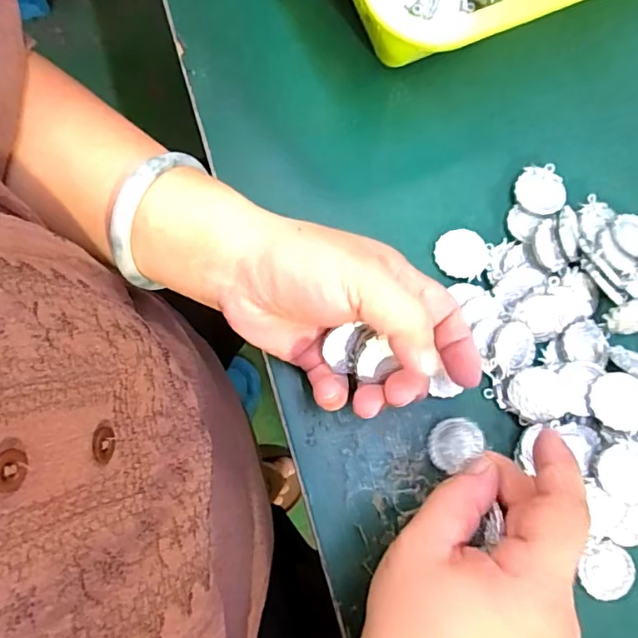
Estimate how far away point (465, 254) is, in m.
0.286
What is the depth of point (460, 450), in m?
0.256
